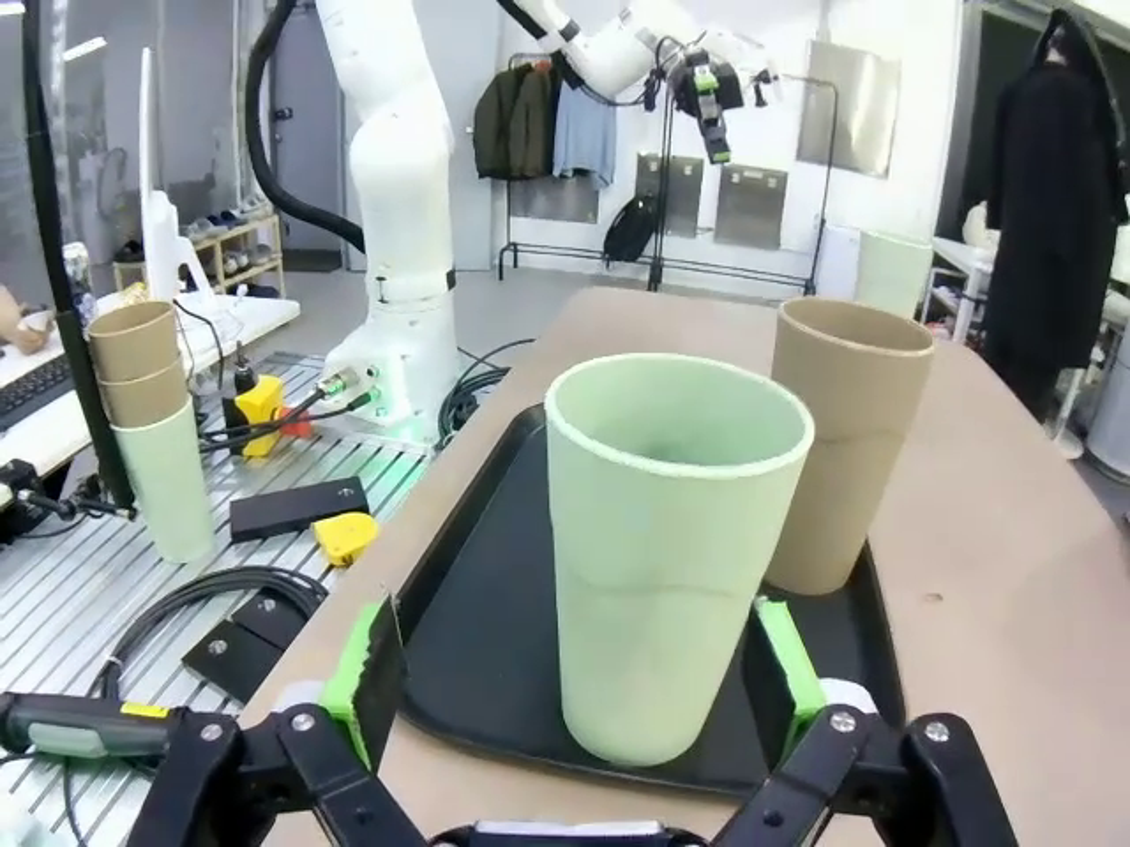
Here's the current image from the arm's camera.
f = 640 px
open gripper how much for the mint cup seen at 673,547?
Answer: 7.2 cm
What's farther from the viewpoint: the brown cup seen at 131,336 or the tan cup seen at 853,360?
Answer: the brown cup
